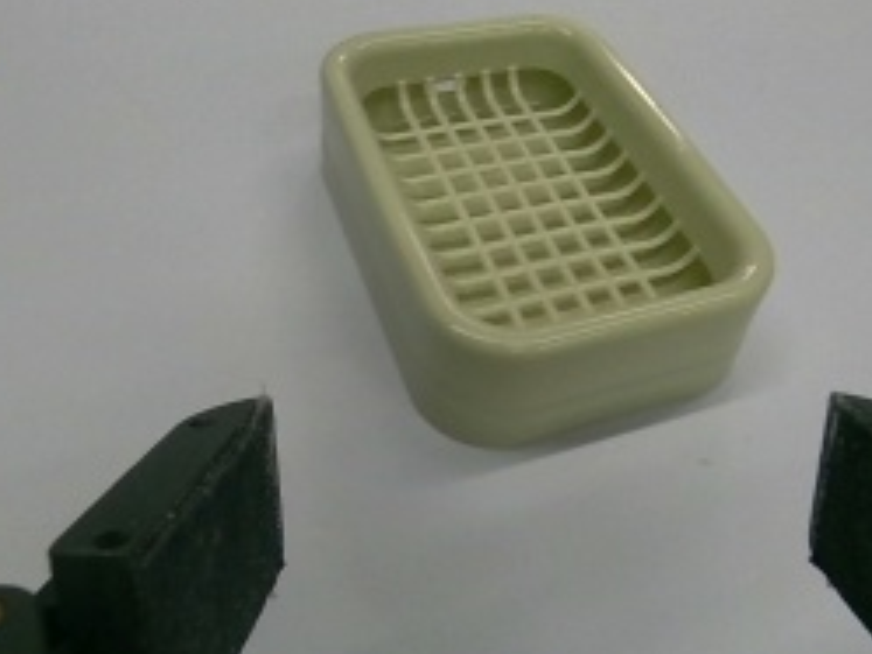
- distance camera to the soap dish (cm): 18.8
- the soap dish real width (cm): 8.8
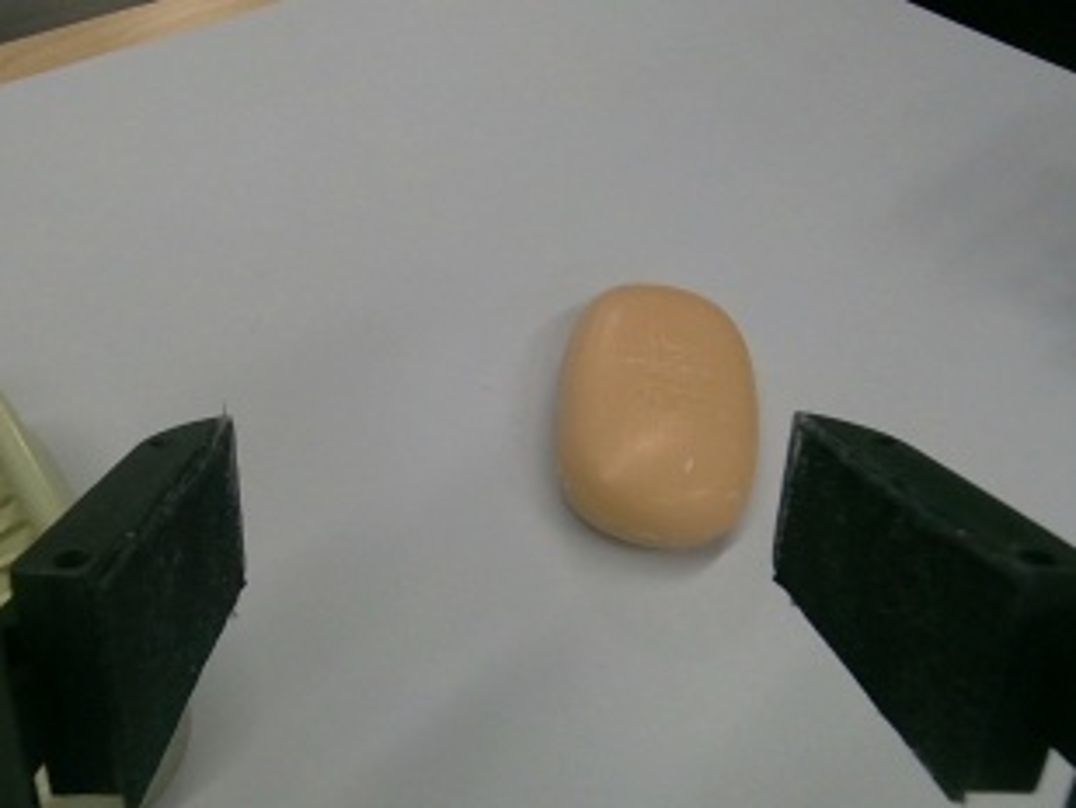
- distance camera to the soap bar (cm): 21.0
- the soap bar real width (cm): 5.6
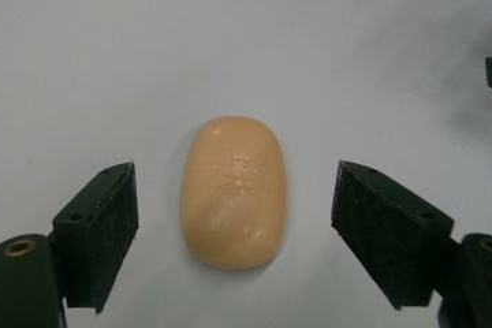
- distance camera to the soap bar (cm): 15.9
